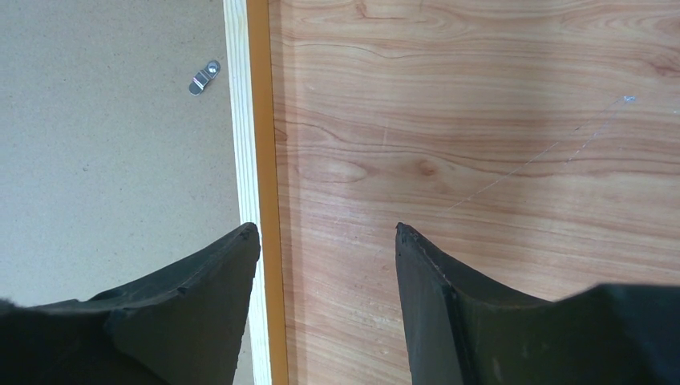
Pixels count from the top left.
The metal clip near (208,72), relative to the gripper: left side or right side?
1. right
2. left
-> 2
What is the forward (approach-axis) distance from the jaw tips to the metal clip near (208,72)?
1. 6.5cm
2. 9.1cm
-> 2
